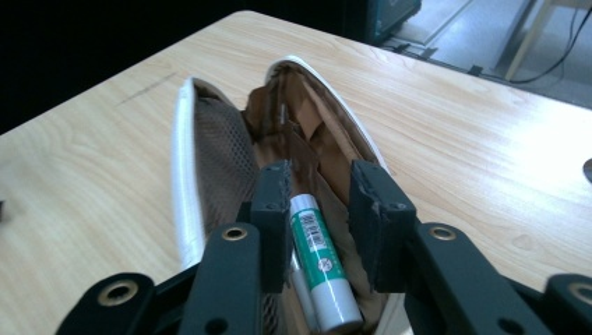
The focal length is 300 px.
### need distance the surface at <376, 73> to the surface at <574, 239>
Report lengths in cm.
25.3 cm

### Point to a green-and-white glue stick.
<320, 268>

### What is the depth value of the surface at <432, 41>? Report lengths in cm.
164.0 cm

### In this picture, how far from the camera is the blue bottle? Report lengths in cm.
not in frame

